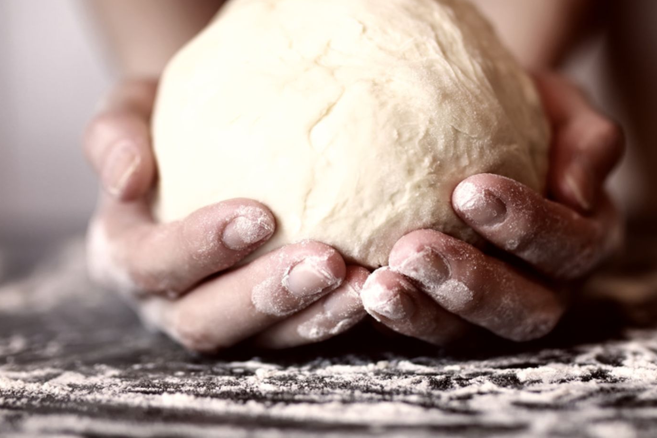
In camera coordinates, the dough ball at <344, 108> has a depth of 39.2 cm.
Relative to the camera, the spot at pixel <189, 240> sits at a depth of 39.6 cm.
The z-distance from the camera to the spot at pixel <198, 225> is 39.1 cm.
Measured point to point, the spot at pixel <459, 192> and the dough ball at <344, 108> are 5.1 cm apart.
The spot at pixel <481, 343> sits 42.6 cm from the camera.
Measured from the camera, the spot at pixel <459, 192> is 38.8 cm away.
Taking depth into account, the spot at pixel <198, 225> and the spot at pixel <481, 343> are 12.0 cm apart.
